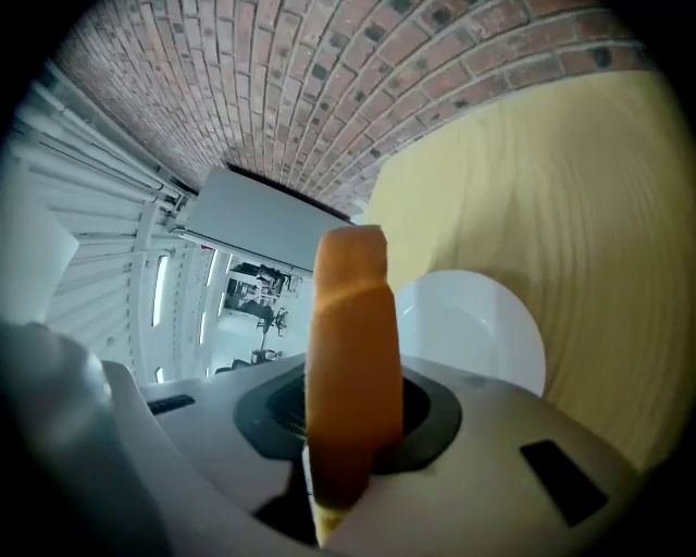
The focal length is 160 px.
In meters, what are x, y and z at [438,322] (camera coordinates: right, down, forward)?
(0.075, 0.039, 0.125)

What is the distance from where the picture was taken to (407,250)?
19.9cm

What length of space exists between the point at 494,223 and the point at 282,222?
129.2cm

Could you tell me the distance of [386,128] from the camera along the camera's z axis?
41.5 cm

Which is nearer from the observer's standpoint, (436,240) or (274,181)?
(436,240)

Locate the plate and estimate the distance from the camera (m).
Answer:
(483, 326), 0.092 m

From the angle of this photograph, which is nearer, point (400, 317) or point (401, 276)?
point (400, 317)

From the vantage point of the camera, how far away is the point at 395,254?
0.712 feet

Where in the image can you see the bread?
(351, 316)

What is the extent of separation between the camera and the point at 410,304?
0.514 ft

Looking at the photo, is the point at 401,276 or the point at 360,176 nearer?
the point at 401,276

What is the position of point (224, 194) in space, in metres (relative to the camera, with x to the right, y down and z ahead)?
(-0.899, -0.590, 0.950)

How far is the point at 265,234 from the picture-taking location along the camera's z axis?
44.62 inches

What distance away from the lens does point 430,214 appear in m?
0.182

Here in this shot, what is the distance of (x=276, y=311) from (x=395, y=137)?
393.5 centimetres

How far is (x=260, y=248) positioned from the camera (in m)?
1.130

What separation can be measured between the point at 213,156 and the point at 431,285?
1.570 metres

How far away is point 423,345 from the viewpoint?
13.0 centimetres

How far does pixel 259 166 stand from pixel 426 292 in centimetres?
129.6
